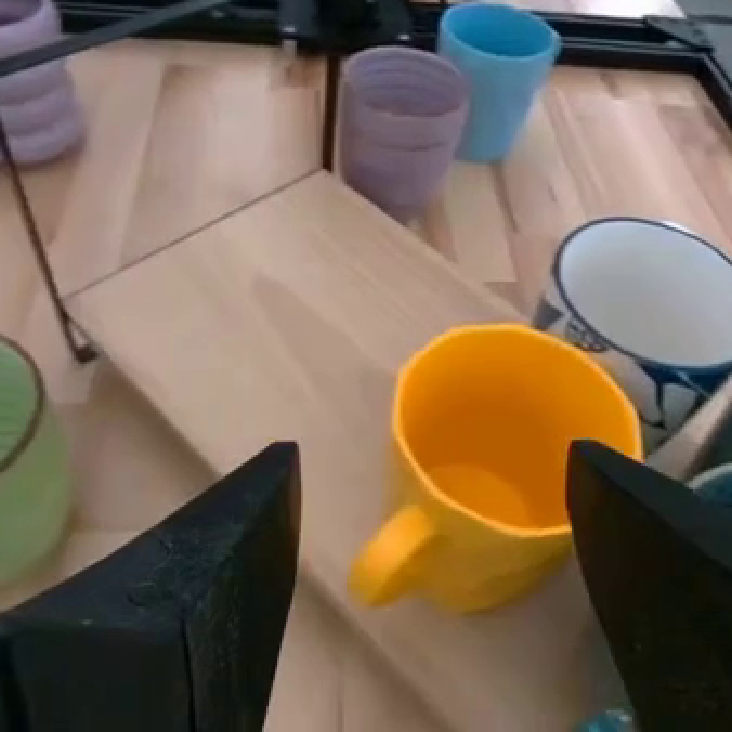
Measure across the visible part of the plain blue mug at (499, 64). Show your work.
Physical span ~ 11.9 cm
Edge pixels: (499, 5), (499, 159)
Apparent span = 159 - 5 = 154 px
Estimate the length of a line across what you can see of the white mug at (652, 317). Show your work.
Physical span ~ 8.5 cm
Edge pixels: (570, 235), (720, 385)
Apparent span = sqrt((720 - 570)**2 + (385 - 235)**2) = 212 px
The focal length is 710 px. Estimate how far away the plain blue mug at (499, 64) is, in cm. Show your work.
Depth = focal length * physical span / apparent span = 710 * 11.9 / 154 = 54.9 cm
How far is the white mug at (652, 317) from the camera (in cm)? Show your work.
Depth = focal length * physical span / apparent span = 710 * 8.5 / 212 = 28.5 cm
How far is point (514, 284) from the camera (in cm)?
50.3
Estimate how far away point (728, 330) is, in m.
0.278
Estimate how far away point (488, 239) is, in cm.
53.1
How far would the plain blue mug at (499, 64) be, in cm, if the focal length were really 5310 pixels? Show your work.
Depth = focal length * physical span / apparent span = 5310 * 11.9 / 154 = 410.3 cm
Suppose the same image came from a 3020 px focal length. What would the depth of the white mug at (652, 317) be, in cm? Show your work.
Depth = focal length * physical span / apparent span = 3020 * 8.5 / 212 = 121.1 cm
